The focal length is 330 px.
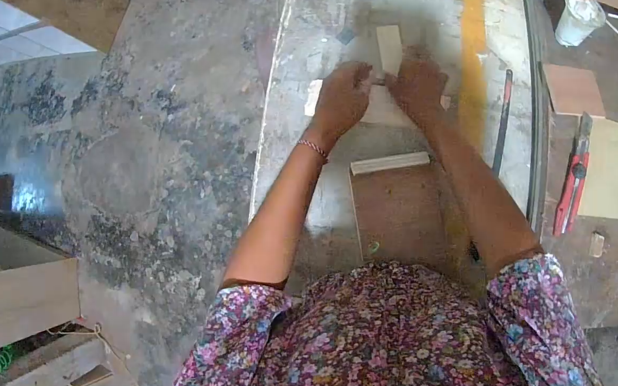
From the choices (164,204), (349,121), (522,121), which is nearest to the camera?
(349,121)

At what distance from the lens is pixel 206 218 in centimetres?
142.3

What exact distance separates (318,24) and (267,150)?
22.8cm

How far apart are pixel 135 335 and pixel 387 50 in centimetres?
184.0

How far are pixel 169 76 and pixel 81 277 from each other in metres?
1.305

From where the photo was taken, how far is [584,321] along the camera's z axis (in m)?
0.360

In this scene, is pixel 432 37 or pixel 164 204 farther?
pixel 164 204

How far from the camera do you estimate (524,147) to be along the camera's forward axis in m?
0.437

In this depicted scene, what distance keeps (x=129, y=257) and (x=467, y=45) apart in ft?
5.522

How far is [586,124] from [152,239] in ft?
5.483

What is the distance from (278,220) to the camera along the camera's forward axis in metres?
0.338

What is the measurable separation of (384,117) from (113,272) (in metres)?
1.679

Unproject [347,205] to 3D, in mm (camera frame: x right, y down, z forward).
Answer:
(55, 18, 471)

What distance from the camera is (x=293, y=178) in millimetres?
341

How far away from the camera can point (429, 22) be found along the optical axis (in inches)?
18.29

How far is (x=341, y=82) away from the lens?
1.176ft

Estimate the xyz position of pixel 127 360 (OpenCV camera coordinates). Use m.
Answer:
(-1.113, 0.981, 1.542)

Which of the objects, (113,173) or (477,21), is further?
(113,173)

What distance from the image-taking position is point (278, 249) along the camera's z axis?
33.3 cm

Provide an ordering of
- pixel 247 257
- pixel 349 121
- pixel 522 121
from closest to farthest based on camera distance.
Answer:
pixel 247 257, pixel 349 121, pixel 522 121

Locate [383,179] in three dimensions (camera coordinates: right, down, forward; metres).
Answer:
(0.107, -0.020, 0.464)

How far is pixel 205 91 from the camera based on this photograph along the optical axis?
4.686ft

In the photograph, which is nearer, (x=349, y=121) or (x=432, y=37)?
(x=349, y=121)
